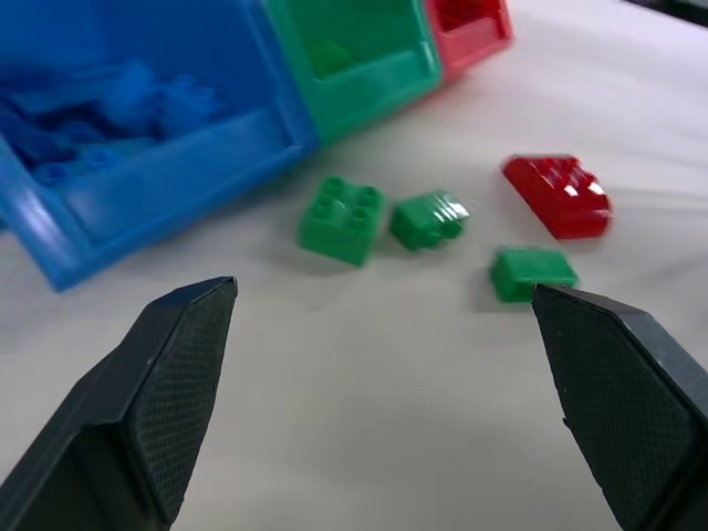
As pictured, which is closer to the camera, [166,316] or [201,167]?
[166,316]

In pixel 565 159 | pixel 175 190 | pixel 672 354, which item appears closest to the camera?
pixel 672 354

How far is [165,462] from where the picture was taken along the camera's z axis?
2.56 inches

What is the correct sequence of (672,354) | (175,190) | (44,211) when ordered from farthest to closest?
(175,190), (44,211), (672,354)

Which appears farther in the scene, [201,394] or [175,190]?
[175,190]

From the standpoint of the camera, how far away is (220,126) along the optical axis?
16.4cm

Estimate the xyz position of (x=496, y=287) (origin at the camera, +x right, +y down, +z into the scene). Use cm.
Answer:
(6.2, 0.9, 19.0)

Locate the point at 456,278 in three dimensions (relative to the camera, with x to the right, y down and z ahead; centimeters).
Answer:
(4.5, 0.5, 19.2)

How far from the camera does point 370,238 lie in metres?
0.177

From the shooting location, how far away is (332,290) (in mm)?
178

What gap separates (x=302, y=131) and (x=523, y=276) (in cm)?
11.0

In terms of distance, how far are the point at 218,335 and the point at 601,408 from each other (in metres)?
0.073

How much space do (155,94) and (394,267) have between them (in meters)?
0.139

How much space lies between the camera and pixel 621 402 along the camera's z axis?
0.226 feet

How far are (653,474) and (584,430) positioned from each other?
0.053 ft

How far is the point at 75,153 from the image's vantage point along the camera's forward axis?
0.188 meters

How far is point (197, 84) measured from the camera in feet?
0.673

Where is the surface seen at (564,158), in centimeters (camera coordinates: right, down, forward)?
(11.7, -6.0, 24.0)

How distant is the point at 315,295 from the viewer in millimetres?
175

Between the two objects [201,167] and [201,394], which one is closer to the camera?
[201,394]

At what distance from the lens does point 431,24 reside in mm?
253

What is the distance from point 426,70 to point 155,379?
0.236m

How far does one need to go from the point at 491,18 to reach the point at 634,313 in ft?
1.042
